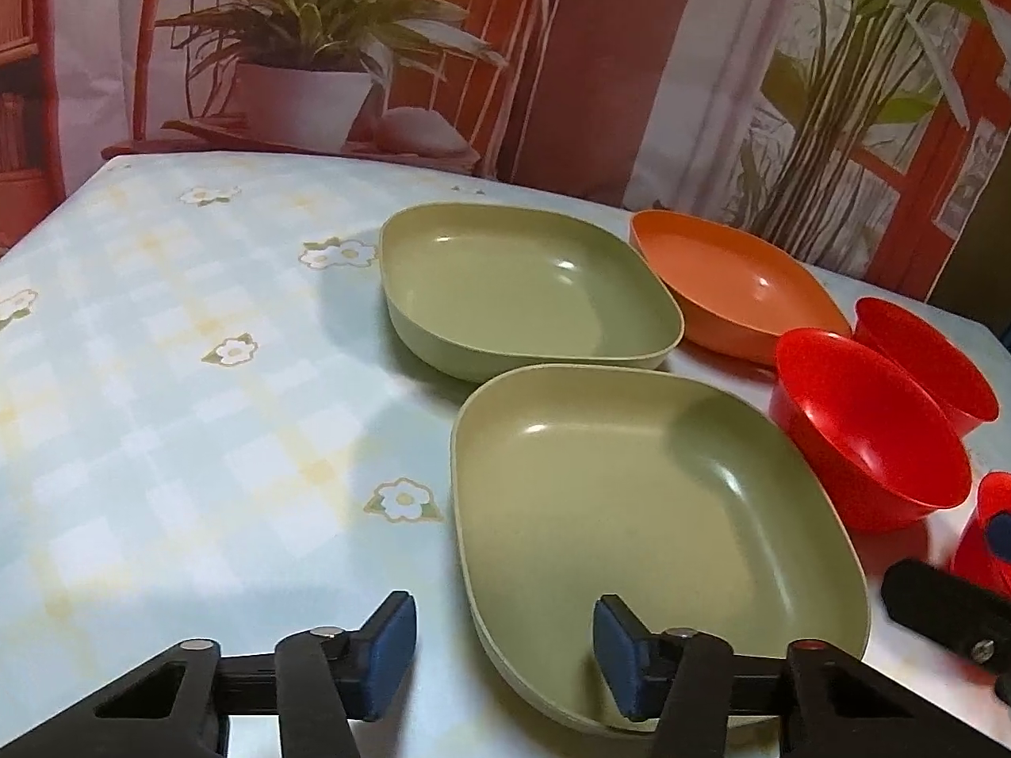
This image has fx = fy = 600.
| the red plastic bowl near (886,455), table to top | 5.3 cm |
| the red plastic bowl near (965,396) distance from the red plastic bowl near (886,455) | 11.2 cm |
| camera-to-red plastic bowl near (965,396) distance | 30.0 cm |
